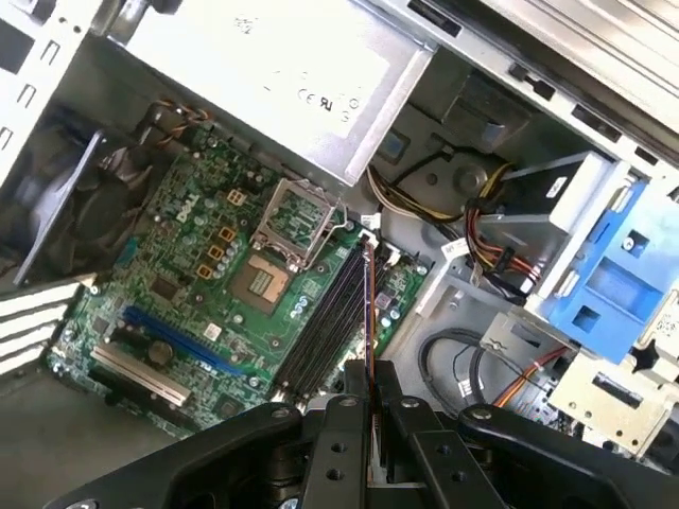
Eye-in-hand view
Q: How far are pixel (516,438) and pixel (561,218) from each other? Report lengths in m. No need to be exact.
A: That's roughly 0.15 metres.
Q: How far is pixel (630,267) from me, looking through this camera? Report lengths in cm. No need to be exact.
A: That's 20 centimetres.
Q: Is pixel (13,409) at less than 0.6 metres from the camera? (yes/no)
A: yes
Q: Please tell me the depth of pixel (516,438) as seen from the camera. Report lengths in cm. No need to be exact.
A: Maybe 10 centimetres.
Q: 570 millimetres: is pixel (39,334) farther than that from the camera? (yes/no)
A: no
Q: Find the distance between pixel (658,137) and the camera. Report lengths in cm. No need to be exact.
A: Approximately 20 centimetres.
